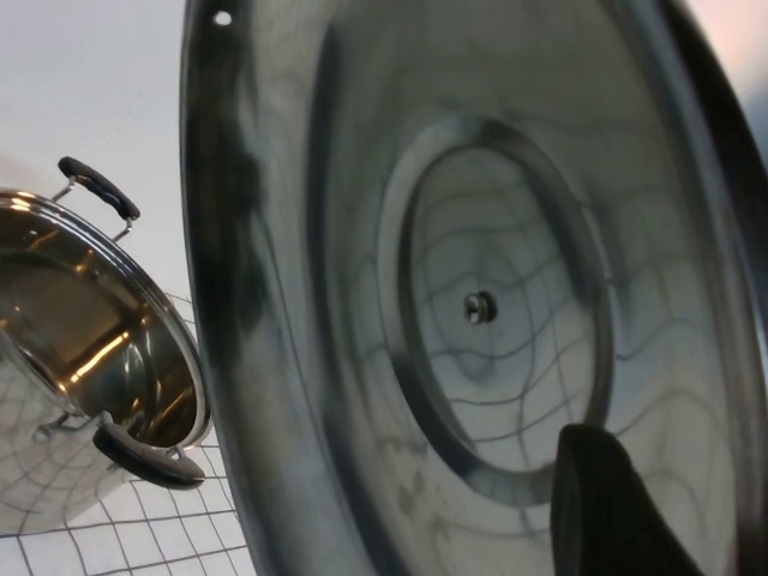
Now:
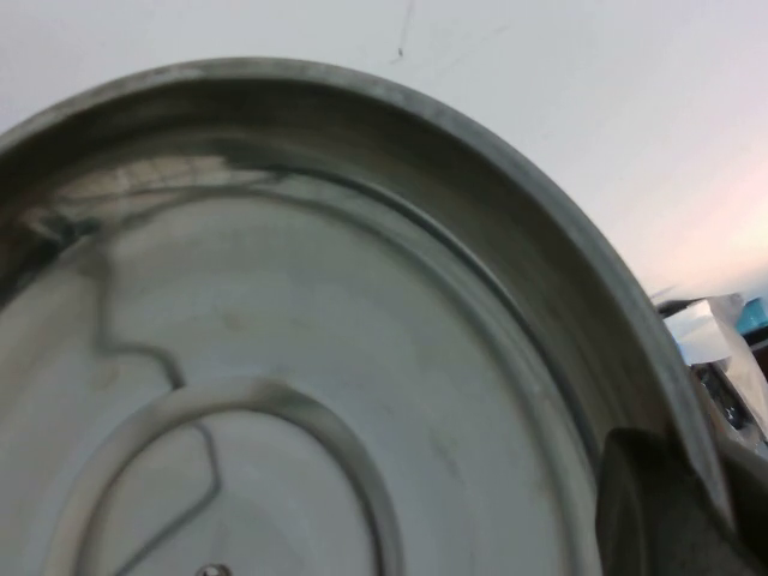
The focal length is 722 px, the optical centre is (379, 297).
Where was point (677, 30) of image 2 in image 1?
out of view
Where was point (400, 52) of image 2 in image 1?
out of view
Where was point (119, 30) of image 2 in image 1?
out of view
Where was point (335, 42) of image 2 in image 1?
out of view
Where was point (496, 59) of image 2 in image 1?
out of view
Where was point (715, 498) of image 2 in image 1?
on the gripper
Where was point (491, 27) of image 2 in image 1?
out of view
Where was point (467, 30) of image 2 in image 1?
out of view
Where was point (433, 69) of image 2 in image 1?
out of view
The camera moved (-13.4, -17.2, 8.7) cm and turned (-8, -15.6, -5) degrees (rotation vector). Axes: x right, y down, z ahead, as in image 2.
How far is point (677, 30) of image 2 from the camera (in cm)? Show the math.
Match in image 1: out of view, so can't triangulate
Estimated depth ≈ 47.3 cm
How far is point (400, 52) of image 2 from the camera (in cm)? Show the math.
Match in image 1: out of view, so can't triangulate
Estimated depth ≈ 41.3 cm
